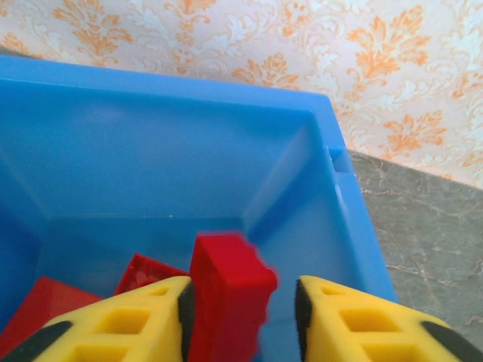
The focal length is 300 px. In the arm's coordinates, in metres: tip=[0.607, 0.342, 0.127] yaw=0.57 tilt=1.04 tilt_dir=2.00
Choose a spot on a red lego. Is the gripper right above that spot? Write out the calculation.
Red lego: pixel (235, 286)
Where the gripper would land: (245, 289)
Offset right in the image ≈ -0.004 m
Offset up in the image ≈ 0.000 m
Image right, in the arm's axes = (cos(yaw), sin(yaw)) = (cos(0.57), sin(0.57)) = (0.842, 0.540)
Image up, in the arm's axes = (-sin(yaw), cos(yaw)) = (-0.540, 0.842)
Move = offset right × image right + offset up × image up = -0.004 × (0.842, 0.540) + 0.000 × (-0.540, 0.842) = (-0.003, -0.002) m
Target = tip + move = (0.607, 0.342) + (-0.003, -0.002) = (0.604, 0.340) m
Distance to move = √((-0.003)² + (-0.002)²) = 0.004 m
Lined up (within 0.02 m)? 0.004 < 0.02, so yes
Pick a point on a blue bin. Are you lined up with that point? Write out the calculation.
Blue bin: pixel (123, 164)
Where the gripper would land: (245, 289)
Offset right in the image ≈ -0.054 m
Offset up in the image ≈ 0.063 m
Image right, in the arm's axes = (cos(yaw), sin(yaw)) = (cos(0.57), sin(0.57)) = (0.842, 0.540)
Image up, in the arm's axes = (-sin(yaw), cos(yaw)) = (-0.540, 0.842)
Move = offset right × image right + offset up × image up = -0.054 × (0.842, 0.540) + 0.063 × (-0.540, 0.842) = (-0.079, 0.024) m
Target = tip + move = (0.607, 0.342) + (-0.079, 0.024) = (0.528, 0.366) m
Distance to move = √((-0.079)² + 0.024²) = 0.083 m
Lined up (within 0.02 m)? 0.083 ≥ 0.02, so no
